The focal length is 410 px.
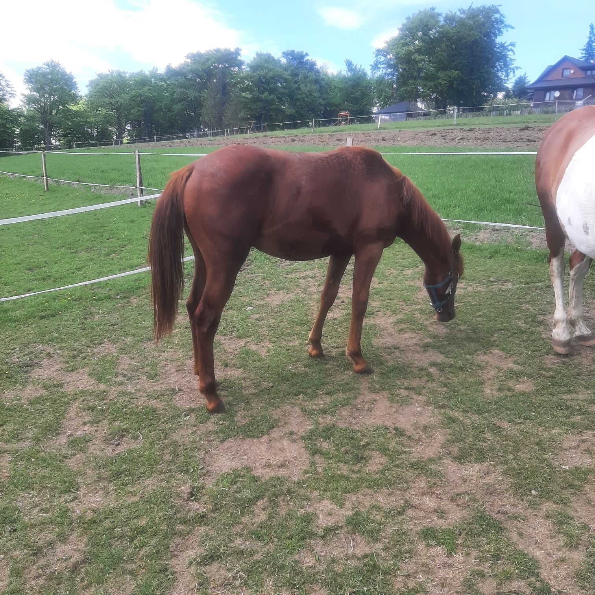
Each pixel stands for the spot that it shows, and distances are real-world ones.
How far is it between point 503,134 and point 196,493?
51.7ft

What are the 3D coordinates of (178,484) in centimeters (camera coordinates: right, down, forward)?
(-65, 102, 227)

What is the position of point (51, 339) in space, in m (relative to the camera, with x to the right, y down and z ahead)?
(-2.39, 0.40, 4.02)

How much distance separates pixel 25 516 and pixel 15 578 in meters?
0.36

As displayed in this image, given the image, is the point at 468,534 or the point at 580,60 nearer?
the point at 468,534

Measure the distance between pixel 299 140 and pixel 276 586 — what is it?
21348mm

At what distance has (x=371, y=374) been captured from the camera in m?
3.38

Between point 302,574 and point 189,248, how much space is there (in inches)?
238

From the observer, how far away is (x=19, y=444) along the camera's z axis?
260 cm

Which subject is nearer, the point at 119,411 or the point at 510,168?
the point at 119,411

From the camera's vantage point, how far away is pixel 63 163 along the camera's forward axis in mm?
18078

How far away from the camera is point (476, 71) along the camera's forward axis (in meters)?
50.2

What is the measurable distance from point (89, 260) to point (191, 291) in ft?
13.9

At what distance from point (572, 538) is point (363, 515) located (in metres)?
0.93

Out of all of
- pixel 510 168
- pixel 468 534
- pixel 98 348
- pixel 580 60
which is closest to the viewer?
pixel 468 534

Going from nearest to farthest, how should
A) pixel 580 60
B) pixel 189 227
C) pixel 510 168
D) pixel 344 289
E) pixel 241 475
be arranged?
pixel 241 475
pixel 189 227
pixel 344 289
pixel 510 168
pixel 580 60

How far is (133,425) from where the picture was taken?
2.78 m

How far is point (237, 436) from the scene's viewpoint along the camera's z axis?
266 centimetres

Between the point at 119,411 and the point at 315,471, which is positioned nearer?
the point at 315,471

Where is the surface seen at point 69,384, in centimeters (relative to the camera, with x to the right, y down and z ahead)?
(-180, 69, 328)

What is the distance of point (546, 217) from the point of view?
11.5 ft

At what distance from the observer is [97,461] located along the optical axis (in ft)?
8.06

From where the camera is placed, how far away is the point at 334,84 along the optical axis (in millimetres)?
61406
